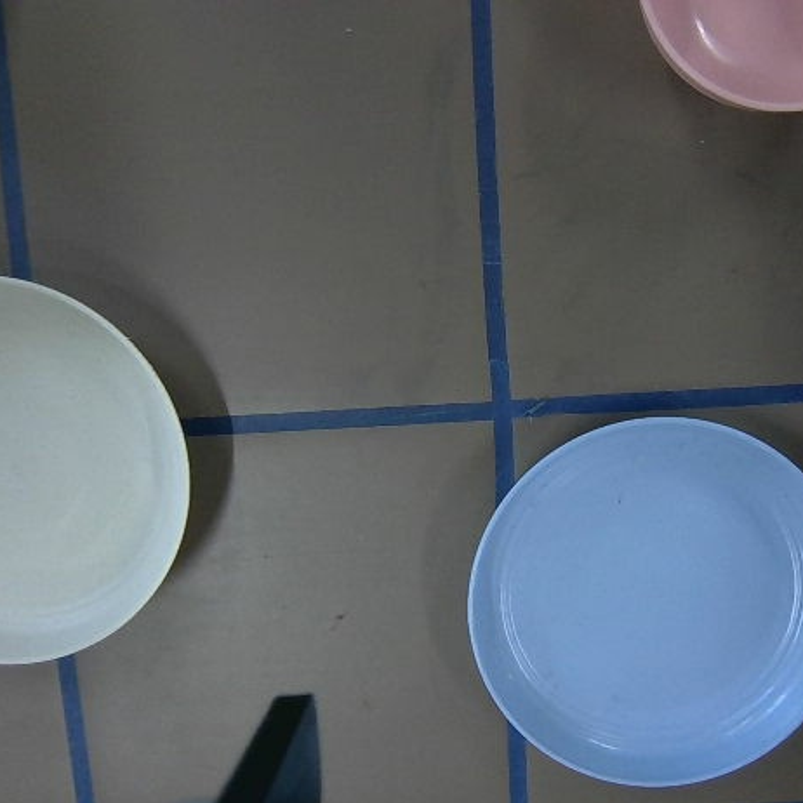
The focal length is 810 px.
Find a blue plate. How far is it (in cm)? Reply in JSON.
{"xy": [659, 591], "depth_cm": 44.1}
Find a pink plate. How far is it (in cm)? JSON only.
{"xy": [751, 53], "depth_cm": 40.3}
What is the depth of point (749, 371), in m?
0.430
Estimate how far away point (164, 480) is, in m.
0.421
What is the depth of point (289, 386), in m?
0.429
